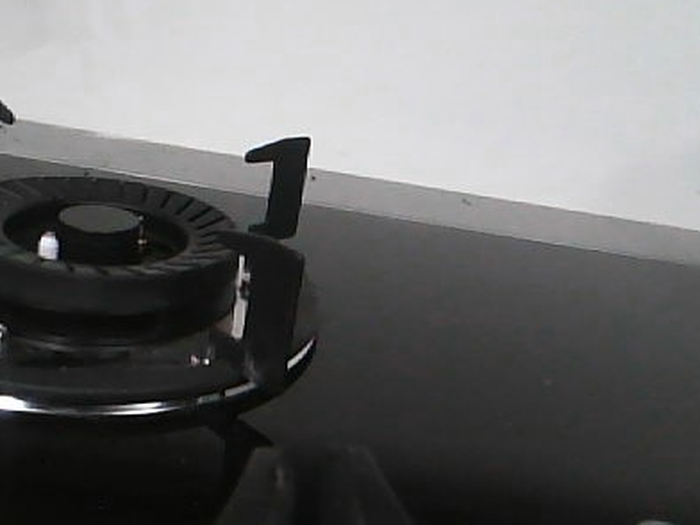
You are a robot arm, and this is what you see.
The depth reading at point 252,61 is 0.570 m.
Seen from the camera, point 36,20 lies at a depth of 0.561 m.
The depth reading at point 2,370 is 0.270 m.
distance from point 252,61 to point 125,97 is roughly 0.088 m
